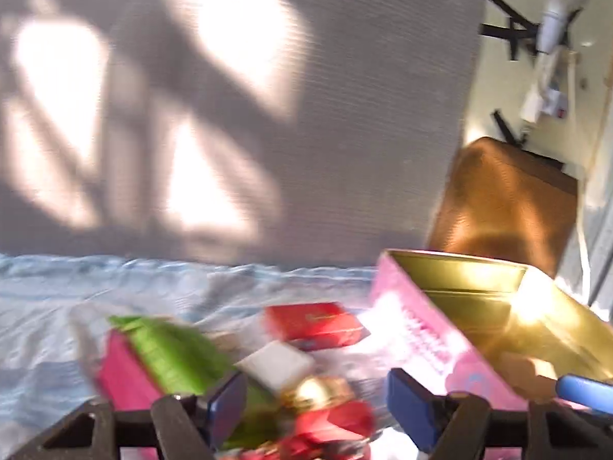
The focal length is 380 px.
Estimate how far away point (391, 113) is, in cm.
44.3
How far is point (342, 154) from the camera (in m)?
0.45
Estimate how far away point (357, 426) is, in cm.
25.1
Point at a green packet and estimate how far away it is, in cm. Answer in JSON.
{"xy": [170, 356], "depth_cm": 22.5}
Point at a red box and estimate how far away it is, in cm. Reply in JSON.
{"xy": [311, 326], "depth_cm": 38.5}
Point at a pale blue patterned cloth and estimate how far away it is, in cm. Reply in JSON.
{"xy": [6, 305], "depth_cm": 31.1}
